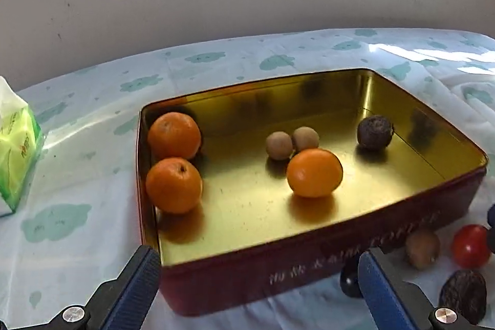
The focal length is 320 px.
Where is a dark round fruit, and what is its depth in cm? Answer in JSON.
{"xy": [374, 132], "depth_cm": 26.7}
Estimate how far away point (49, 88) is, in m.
0.45
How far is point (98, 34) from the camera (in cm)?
58.9
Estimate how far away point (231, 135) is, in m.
0.30
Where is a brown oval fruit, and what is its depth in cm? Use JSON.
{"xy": [278, 144], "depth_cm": 26.1}
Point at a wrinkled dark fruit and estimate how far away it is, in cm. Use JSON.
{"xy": [463, 293], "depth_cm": 13.2}
